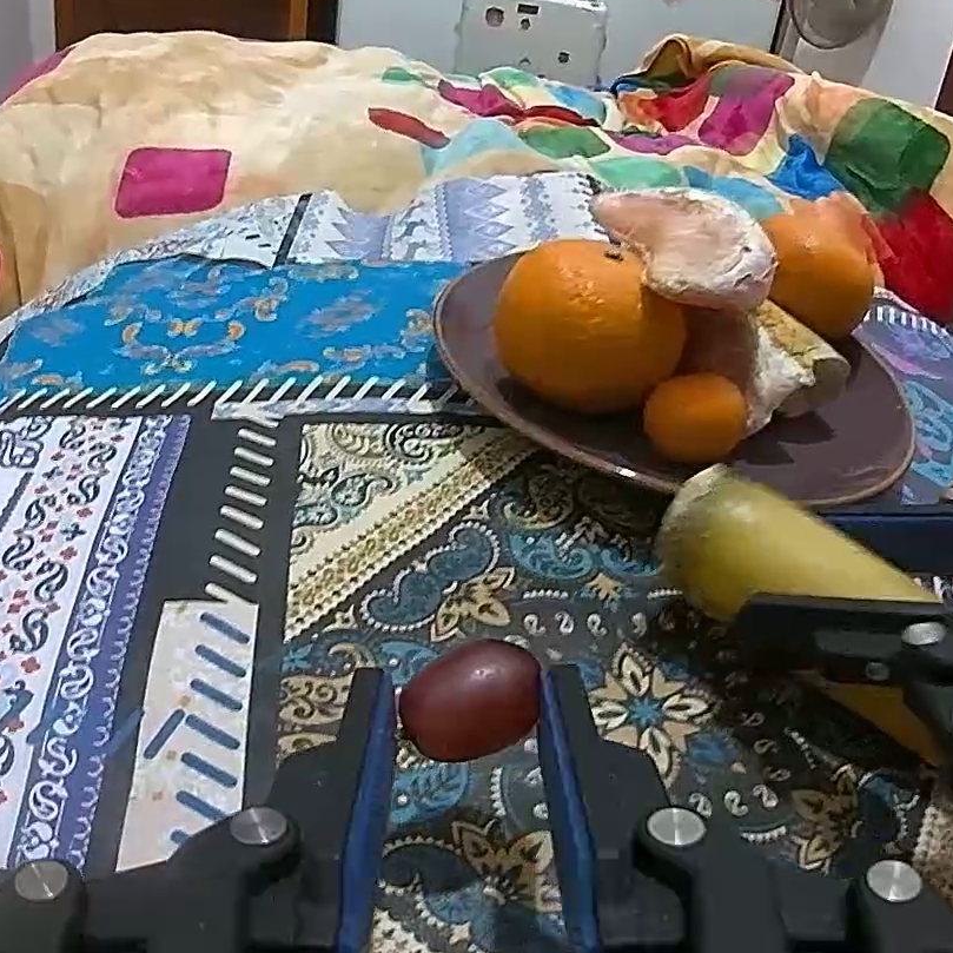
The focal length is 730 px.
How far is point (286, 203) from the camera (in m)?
0.480
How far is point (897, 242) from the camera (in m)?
0.633
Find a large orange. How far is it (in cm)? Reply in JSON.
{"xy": [582, 333], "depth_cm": 21.8}
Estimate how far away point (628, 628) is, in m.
0.189
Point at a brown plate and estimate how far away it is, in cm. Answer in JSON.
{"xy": [831, 456], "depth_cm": 24.8}
